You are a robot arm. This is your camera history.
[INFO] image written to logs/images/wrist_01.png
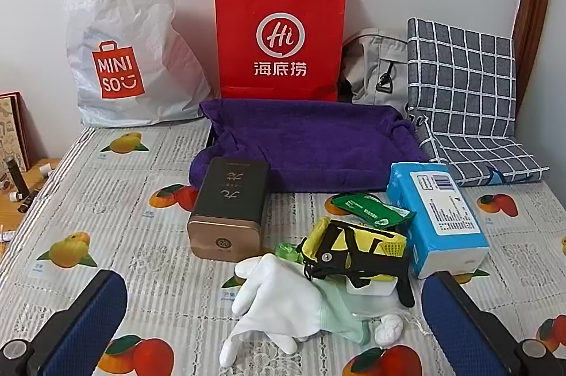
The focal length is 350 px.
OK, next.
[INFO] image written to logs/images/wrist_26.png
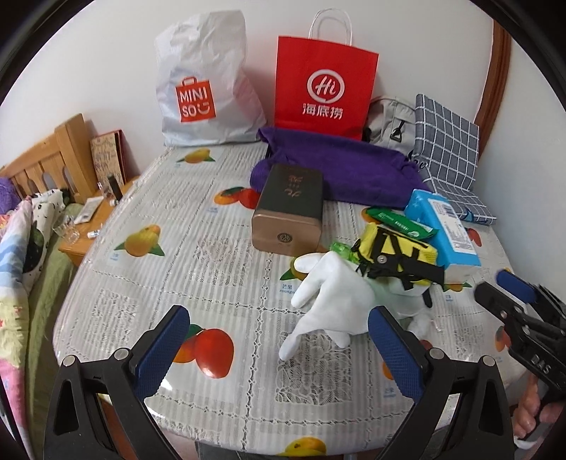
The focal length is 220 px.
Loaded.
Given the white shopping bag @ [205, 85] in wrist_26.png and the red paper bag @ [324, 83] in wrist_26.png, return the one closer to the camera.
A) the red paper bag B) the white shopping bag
B) the white shopping bag
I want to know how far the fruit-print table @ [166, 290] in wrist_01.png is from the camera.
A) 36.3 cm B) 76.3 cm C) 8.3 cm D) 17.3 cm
A) 36.3 cm
